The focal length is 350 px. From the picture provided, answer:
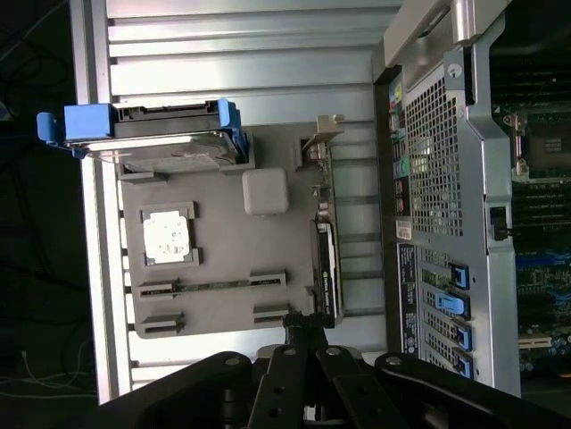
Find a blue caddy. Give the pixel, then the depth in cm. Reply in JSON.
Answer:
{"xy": [53, 125], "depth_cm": 20.4}

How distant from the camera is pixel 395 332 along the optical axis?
357mm

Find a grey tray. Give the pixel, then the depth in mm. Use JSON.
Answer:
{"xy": [231, 249], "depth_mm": 364}

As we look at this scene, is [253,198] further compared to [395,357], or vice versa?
[253,198]

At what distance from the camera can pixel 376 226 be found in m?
0.37

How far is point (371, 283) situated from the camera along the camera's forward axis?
375 millimetres

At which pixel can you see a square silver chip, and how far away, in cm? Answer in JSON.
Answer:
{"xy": [167, 236], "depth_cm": 34.6}

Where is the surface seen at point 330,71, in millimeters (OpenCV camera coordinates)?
(48, -154, 368)

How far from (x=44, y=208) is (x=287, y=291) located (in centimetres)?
117.4

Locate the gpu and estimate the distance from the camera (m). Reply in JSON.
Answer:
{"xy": [324, 268], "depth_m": 0.291}

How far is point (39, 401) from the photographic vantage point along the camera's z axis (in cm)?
123.3

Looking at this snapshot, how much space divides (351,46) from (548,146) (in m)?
0.23

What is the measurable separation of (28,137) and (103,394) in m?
1.16

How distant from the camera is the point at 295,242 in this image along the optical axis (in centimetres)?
36.7

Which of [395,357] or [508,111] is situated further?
[508,111]

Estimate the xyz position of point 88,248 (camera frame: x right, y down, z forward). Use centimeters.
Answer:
(-20.4, 3.0, 36.4)

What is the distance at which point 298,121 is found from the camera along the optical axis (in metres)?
0.37

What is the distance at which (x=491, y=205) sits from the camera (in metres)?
0.20

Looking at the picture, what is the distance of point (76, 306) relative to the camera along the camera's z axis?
1.21 m

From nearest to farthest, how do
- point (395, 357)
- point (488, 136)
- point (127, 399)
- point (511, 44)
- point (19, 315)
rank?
point (127, 399), point (395, 357), point (488, 136), point (511, 44), point (19, 315)

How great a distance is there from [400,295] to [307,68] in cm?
25.3
